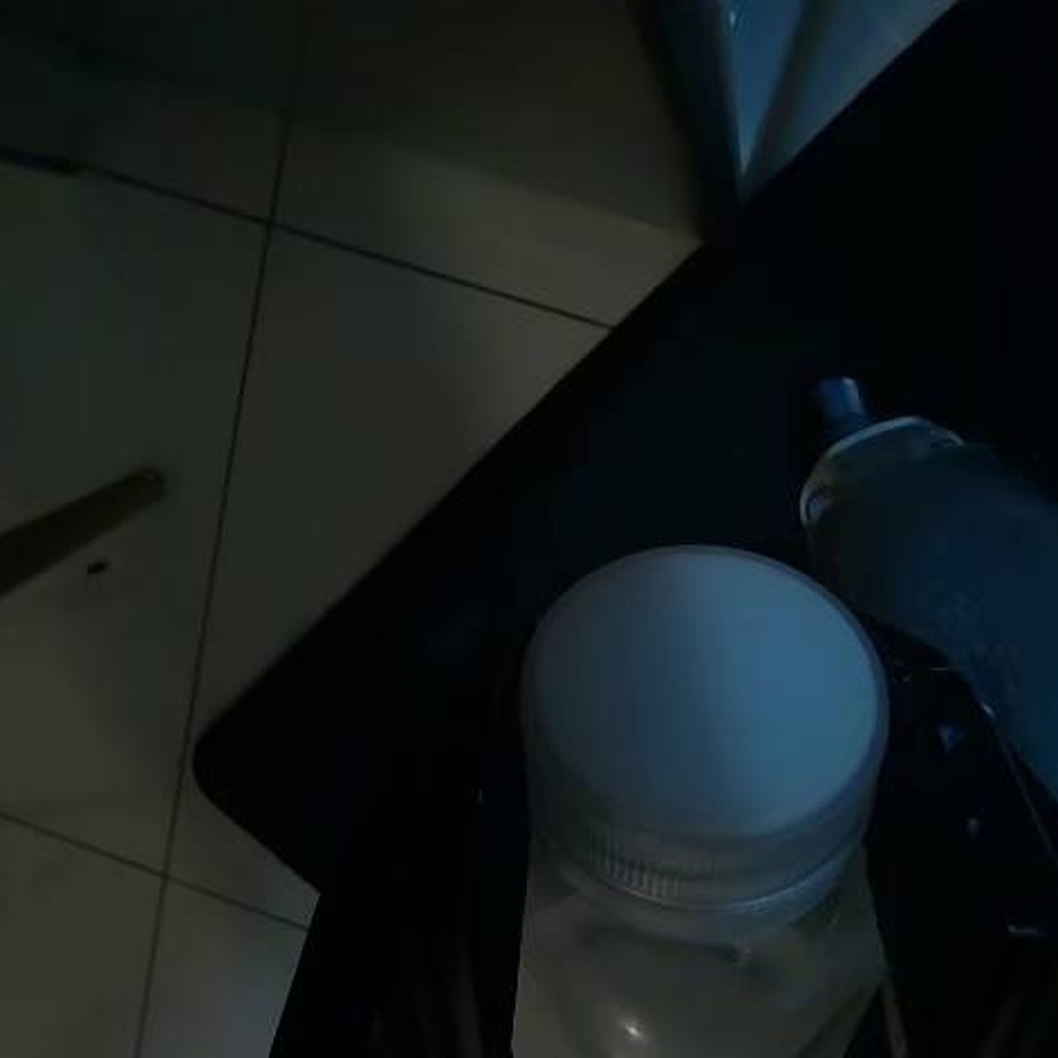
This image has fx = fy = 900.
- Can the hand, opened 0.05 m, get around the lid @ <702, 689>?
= Yes
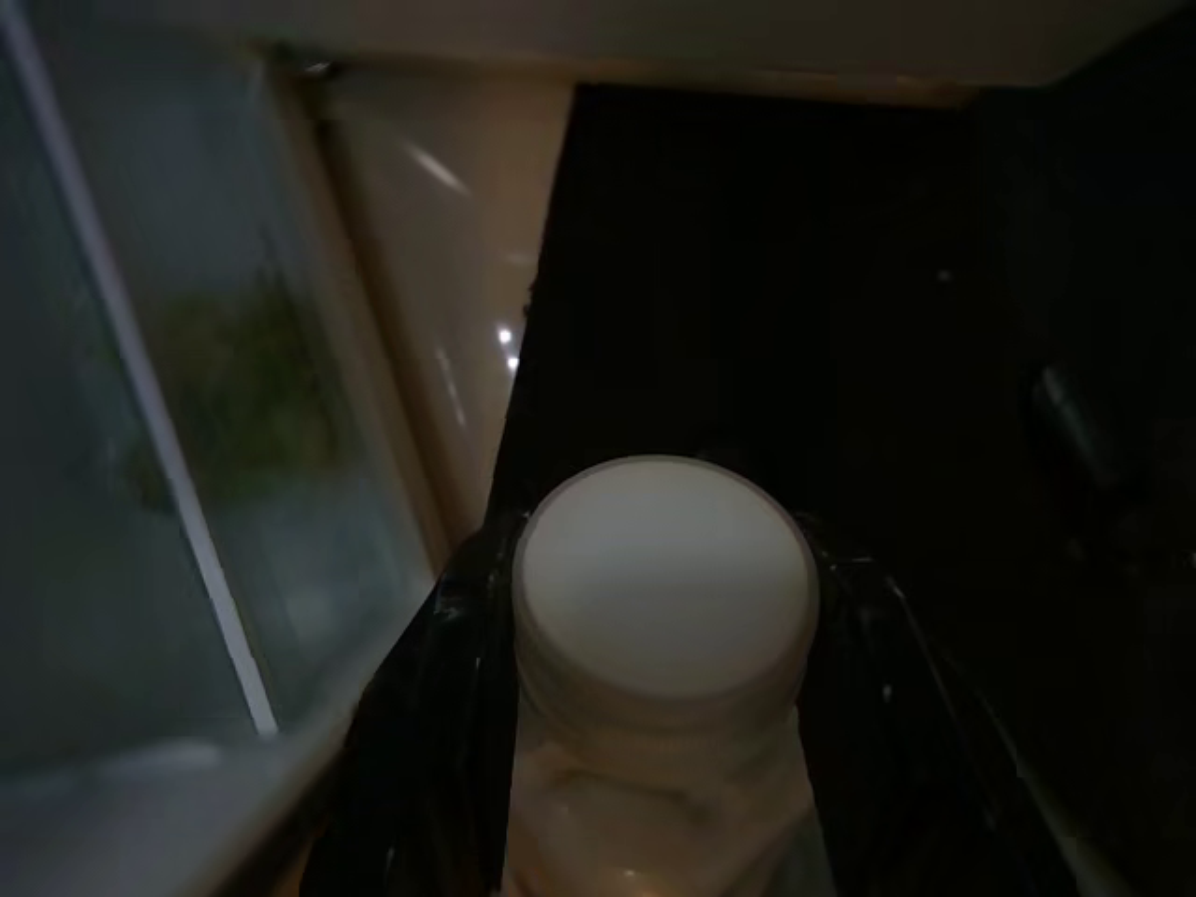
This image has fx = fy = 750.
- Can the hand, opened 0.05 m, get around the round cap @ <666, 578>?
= Yes
